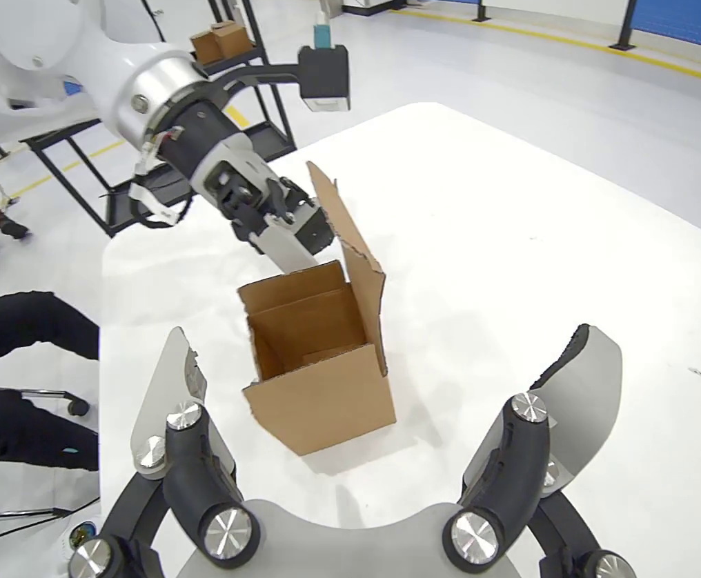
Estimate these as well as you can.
The estimated depth of pixel (500, 115) from the camera is 69.4 inches.
Of pixel (230, 272) and the carton near (323, 397), the more remote from the camera is pixel (230, 272).
Of pixel (312, 378) and pixel (639, 138), the one in front from the camera's view is pixel (312, 378).
Between the carton near (323, 397) and pixel (312, 378), the distance is 0.8 inches.
A straight line from pixel (40, 273) to pixel (639, 138) would be 119.2 inches long.
Of pixel (159, 348) and pixel (180, 76), the lower depth value goes to pixel (180, 76).
Pixel (40, 273) sits 70.6 inches from the camera.
